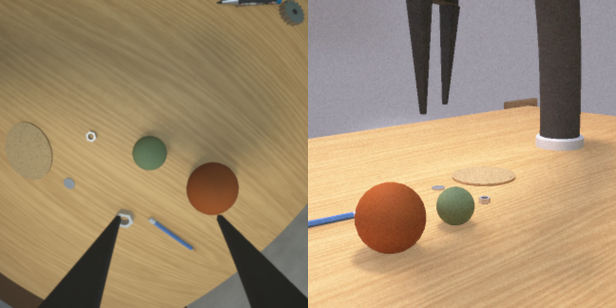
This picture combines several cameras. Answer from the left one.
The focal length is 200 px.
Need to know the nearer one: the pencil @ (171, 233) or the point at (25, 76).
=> the point at (25, 76)
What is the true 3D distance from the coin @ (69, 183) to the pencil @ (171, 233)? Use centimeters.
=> Roughly 17.9 centimeters in a straight line.
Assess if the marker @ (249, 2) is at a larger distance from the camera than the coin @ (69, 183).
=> no
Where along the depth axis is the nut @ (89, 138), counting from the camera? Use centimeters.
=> It's about 25.6 centimeters away.
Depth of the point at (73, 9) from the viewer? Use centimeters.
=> Roughly 20.1 centimeters from the viewpoint.
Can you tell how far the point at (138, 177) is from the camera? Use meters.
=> Approximately 0.278 meters.
